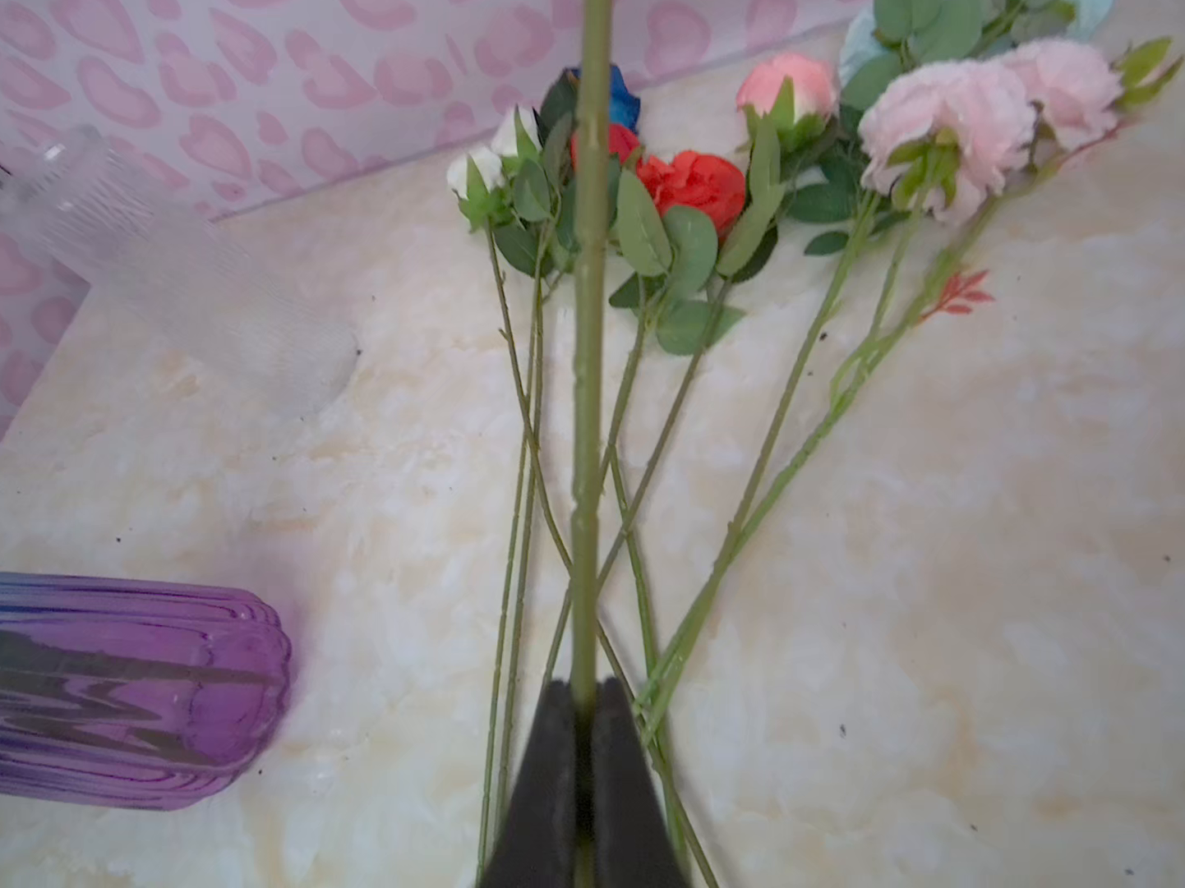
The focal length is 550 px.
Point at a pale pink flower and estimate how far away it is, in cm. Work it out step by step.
Pixel: (963, 98)
Endpoints: (878, 100), (1022, 165)
Span in the image = sqrt((1022 - 878)**2 + (165 - 100)**2) = 158 px
Real span ~ 7.6 cm
Depth = focal length * real span / span in the image = 550 * 7.6 / 158 = 26.5 cm
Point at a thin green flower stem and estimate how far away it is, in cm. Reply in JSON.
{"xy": [661, 684], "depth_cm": 25.1}
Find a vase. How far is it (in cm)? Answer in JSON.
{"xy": [98, 691], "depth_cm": 24.6}
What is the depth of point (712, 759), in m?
0.239
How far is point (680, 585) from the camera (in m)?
0.276
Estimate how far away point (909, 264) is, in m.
0.314
